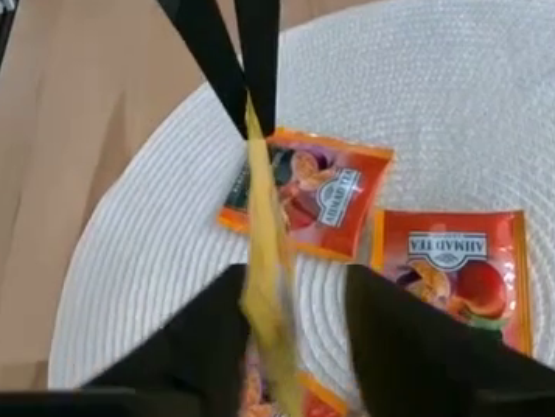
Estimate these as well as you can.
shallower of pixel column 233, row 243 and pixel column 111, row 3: Pixel column 233, row 243.
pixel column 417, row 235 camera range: 9.1 inches.
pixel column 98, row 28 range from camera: 14.9 inches.
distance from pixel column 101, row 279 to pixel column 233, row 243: 3.1 inches.
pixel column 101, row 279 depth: 10.8 inches.
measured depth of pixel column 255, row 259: 4.0 inches.
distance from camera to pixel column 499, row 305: 8.3 inches.
